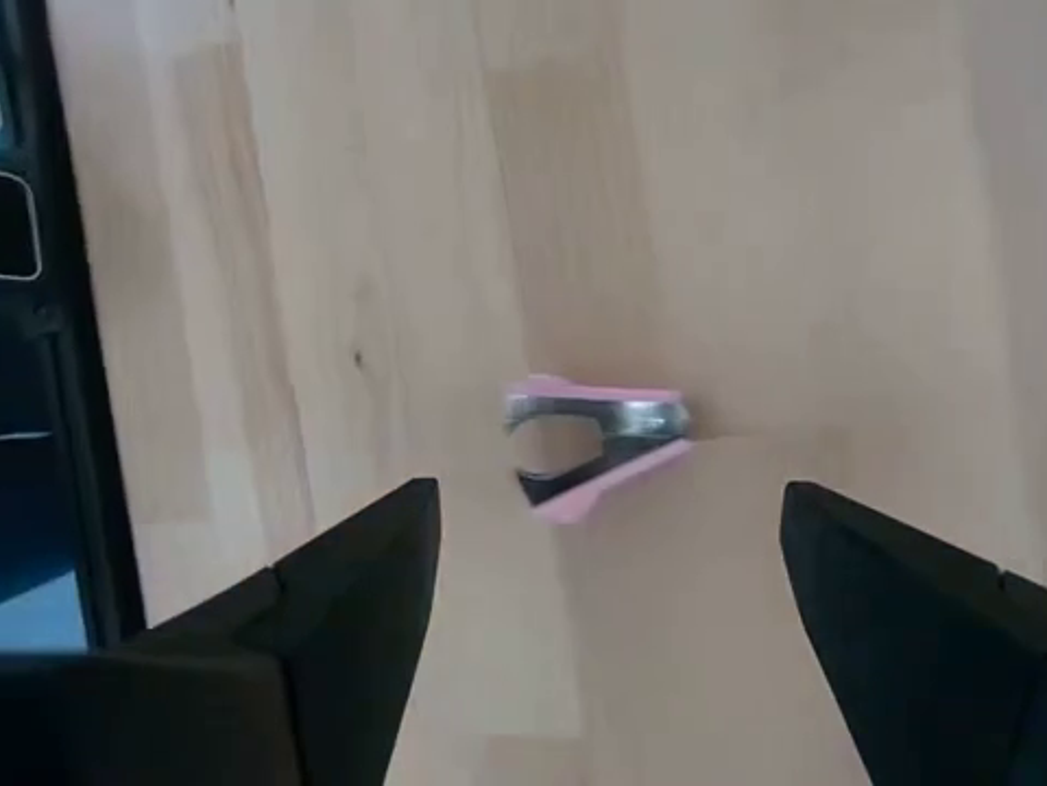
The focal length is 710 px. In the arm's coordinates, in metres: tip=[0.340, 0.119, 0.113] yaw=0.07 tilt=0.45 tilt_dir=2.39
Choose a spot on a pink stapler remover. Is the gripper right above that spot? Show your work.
Pink stapler remover: pixel (638, 415)
Spot straight below the gripper: (707, 436)
Offset right in the image ≈ -0.020 m
Offset up in the image ≈ 0.006 m
Image right, in the arm's axes = (cos(yaw), sin(yaw)) = (cos(0.07), sin(0.07)) = (0.998, 0.070)
Image up, in the arm's axes = (-sin(yaw), cos(yaw)) = (-0.070, 0.998)
Move = offset right × image right + offset up × image up = -0.020 × (0.998, 0.070) + 0.006 × (-0.070, 0.998) = (-0.020, 0.005) m
New position = tip + move = (0.340, 0.119) + (-0.020, 0.005) = (0.320, 0.124) m
Distance to move = √((-0.020)² + 0.005²) = 0.021 m
Lined up (within 0.02 m)? 0.021 ≥ 0.02, so no
